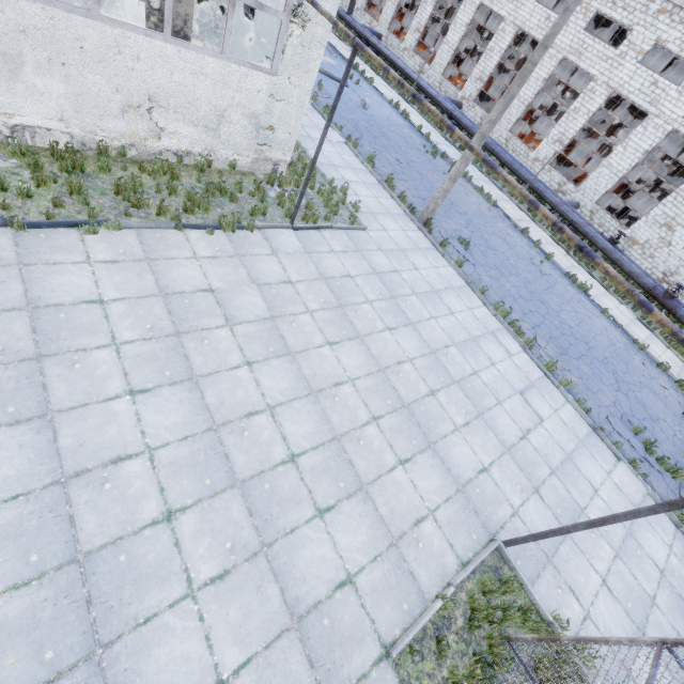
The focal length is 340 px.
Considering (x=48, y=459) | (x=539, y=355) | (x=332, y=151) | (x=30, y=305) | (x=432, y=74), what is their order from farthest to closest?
(x=432, y=74)
(x=332, y=151)
(x=539, y=355)
(x=30, y=305)
(x=48, y=459)

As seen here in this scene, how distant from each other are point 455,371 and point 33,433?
28.3 ft

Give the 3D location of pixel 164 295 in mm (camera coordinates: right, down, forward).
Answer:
(-3559, -930, 6840)

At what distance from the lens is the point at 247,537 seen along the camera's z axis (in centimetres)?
497

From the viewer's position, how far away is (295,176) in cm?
1190

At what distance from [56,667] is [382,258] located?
10.7 meters

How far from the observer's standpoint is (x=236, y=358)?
667 cm

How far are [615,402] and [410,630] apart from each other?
1114 cm

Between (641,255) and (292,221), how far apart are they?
2491cm

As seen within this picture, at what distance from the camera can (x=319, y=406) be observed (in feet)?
22.1

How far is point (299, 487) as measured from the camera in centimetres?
570

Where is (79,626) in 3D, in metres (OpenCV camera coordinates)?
(-2.92, 3.17, 3.80)

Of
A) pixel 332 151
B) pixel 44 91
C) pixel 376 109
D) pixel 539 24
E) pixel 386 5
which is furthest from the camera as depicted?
pixel 386 5

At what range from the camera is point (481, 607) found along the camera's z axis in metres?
5.77

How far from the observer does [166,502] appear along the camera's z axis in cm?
481

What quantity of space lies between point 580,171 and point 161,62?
41478 mm

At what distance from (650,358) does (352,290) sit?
15.4 m

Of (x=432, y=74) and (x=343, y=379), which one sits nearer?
(x=343, y=379)

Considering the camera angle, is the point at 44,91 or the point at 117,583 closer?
the point at 117,583

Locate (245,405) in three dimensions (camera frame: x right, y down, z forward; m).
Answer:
(-1.74, 1.15, 6.17)

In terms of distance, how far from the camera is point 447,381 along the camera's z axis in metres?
8.88

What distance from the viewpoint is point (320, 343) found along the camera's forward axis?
7.81m
